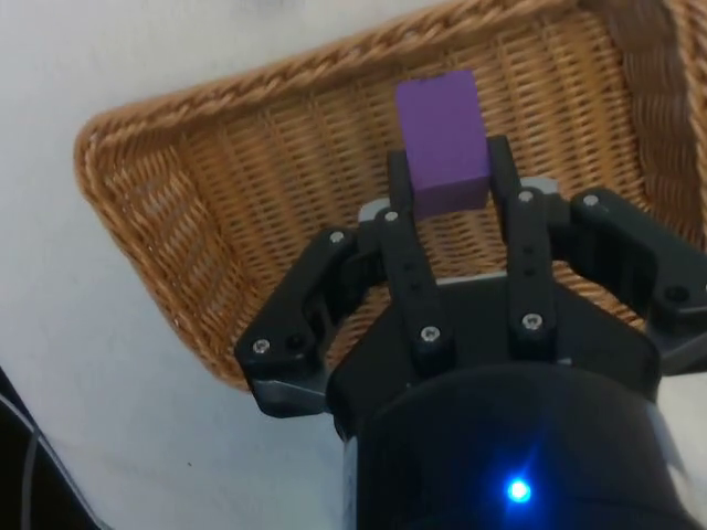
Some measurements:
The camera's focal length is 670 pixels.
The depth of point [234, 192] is 391 mm.
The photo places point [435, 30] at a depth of 276 mm.
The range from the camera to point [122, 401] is 532 mm.
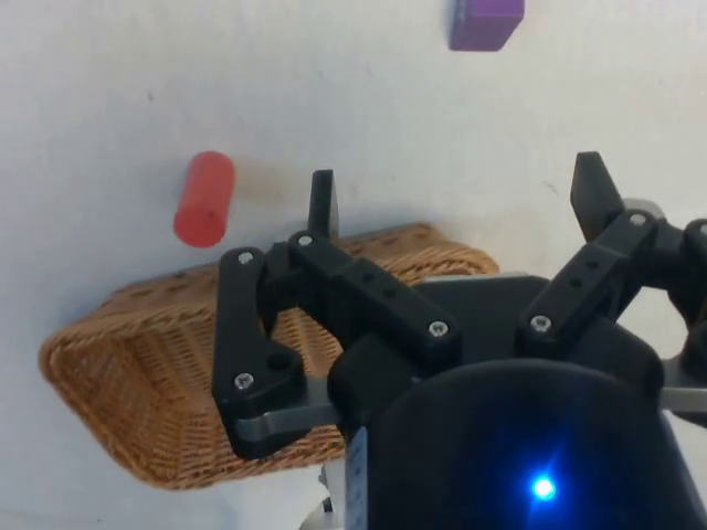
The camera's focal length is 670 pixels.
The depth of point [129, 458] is 501 mm.
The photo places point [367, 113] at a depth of 405 mm.
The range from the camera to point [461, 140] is 422 mm.
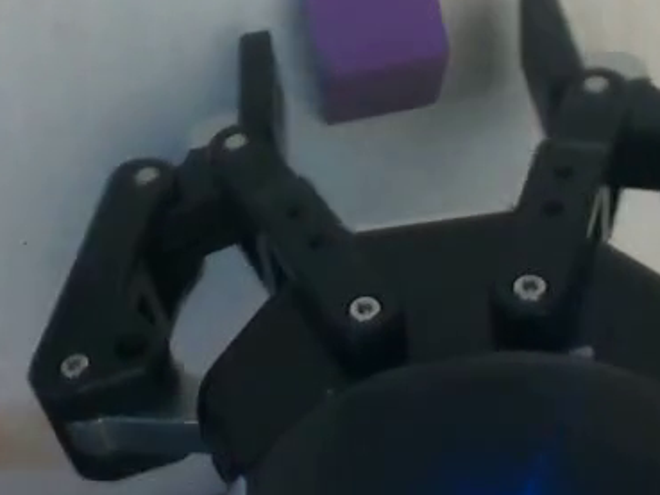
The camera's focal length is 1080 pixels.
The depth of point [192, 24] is 261 mm.
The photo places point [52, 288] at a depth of 303 mm.
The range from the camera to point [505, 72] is 281 mm.
